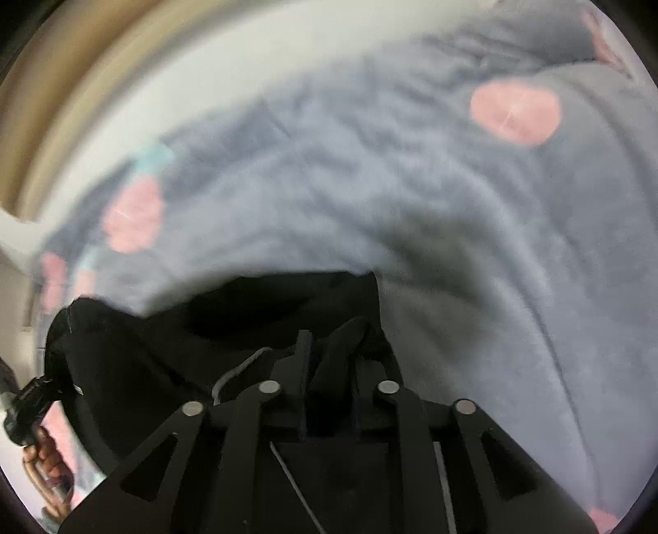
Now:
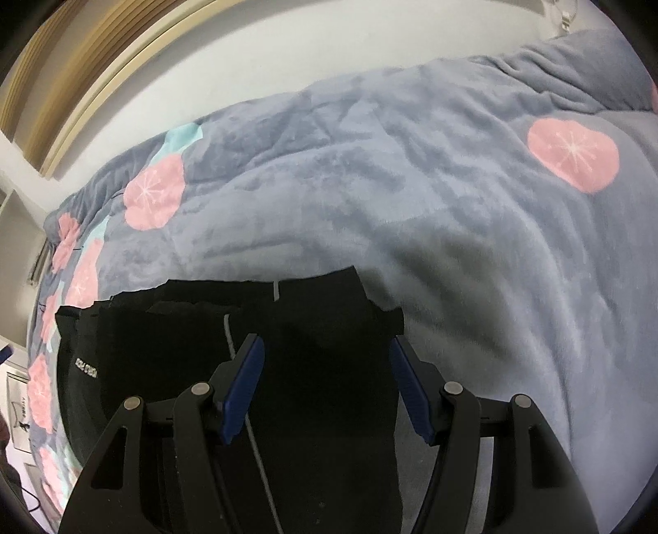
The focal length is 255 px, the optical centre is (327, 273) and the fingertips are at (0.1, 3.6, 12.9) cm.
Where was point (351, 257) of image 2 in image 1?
[325, 238]
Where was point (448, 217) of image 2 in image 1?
[403, 188]
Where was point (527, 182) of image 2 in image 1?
[473, 146]
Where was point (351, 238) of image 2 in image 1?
[321, 222]
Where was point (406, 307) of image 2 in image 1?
[378, 271]
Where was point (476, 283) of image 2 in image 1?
[437, 241]
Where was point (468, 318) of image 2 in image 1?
[435, 273]
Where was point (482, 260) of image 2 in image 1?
[439, 221]
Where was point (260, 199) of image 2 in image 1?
[235, 203]
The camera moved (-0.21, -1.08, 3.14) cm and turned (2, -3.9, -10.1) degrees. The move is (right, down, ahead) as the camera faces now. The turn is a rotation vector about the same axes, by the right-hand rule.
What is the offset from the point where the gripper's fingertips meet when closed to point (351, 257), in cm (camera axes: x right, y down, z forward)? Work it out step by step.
Match in image 1: (325, 238)
Lens distortion: small
Without the rotation = (325, 238) rotated by (-2, 3.9, 10.1) degrees = (348, 249)
Parallax in y = 249 - 257 = -8 px, too small to triangulate
Estimated depth: about 23.4 cm
Right of the camera = (x - centre x) * depth / focal length = (351 - 327) * 23.4 / 255 = 2.2 cm
Down from the camera = (y - centre y) * depth / focal length = (257 - 273) * 23.4 / 255 = -1.5 cm
Offset = (right, down, depth) - fingertips = (2.2, -1.5, 23.4) - (0.1, 3.6, 12.9) = (2.1, -5.1, 10.5) cm
Would the fingertips close on that exact spot? no
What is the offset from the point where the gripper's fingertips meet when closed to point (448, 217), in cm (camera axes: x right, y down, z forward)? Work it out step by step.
Match in image 1: (403, 188)
Lens distortion: too large to triangulate
Estimated depth: about 21.4 cm
Right of the camera: about 11.3 cm
Down from the camera: about -5.2 cm
Offset = (right, down, depth) - fingertips = (11.3, -5.2, 21.4) - (0.1, 3.6, 12.9) = (11.2, -8.8, 8.5) cm
Would the fingertips close on that exact spot? no
